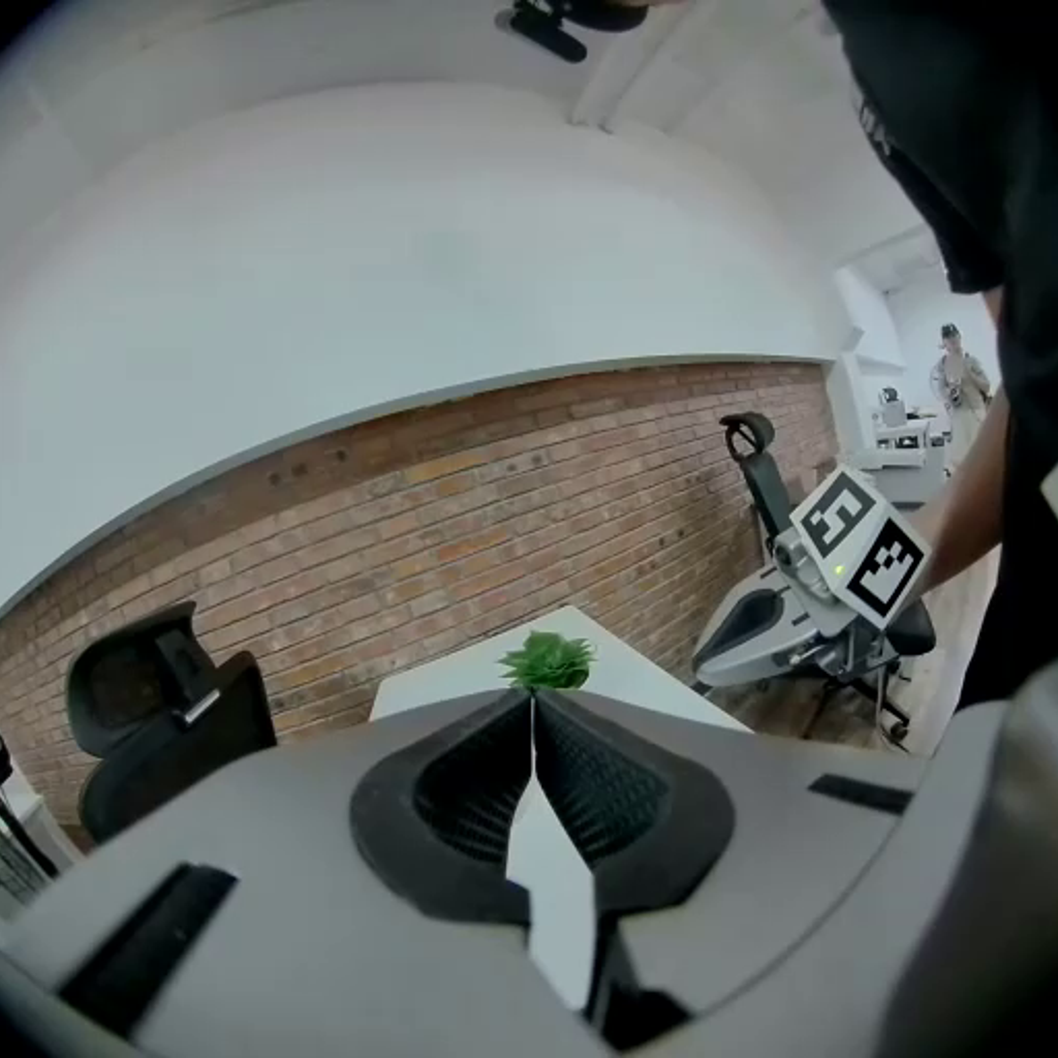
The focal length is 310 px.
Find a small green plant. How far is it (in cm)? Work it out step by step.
Pixel: (556, 662)
Opposite edges: (501, 660), (592, 660)
Size in the image = 592 − 501 = 91 px
Real size ≈ 14.0 cm
Depth = focal length × real size / size in the image = 310 × 14.0 / 91 = 47.7 cm
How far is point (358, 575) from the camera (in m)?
0.780
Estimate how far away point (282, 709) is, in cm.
69.8
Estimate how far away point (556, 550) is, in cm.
97.7
